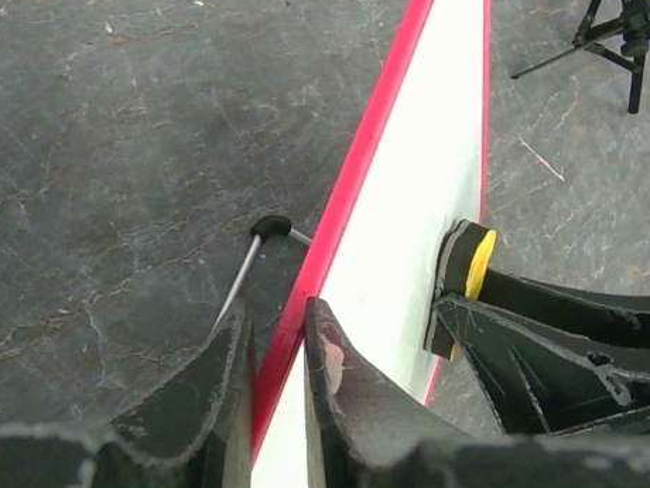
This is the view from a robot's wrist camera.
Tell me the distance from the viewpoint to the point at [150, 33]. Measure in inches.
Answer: Its depth is about 13.1 in.
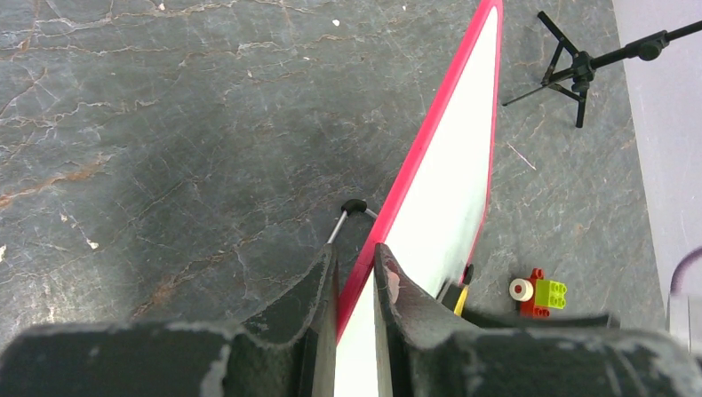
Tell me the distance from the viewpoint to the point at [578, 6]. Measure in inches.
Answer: Its depth is about 25.4 in.
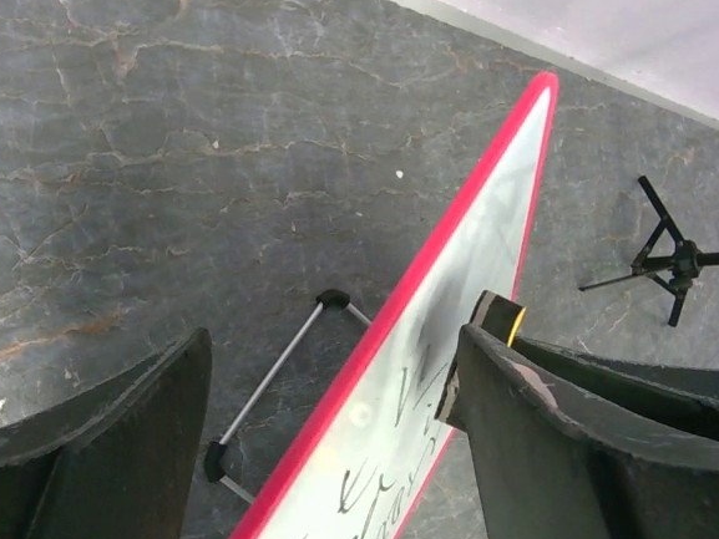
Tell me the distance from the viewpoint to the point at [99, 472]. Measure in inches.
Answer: Its depth is about 3.0 in.
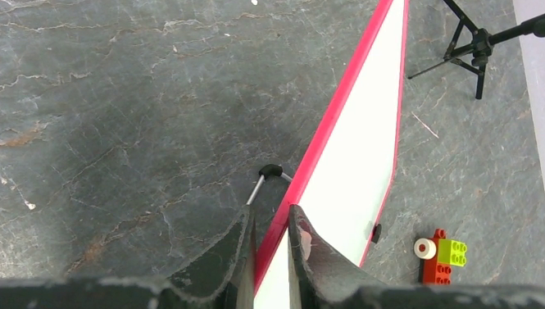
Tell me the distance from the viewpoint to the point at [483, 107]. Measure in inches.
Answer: Its depth is about 24.5 in.
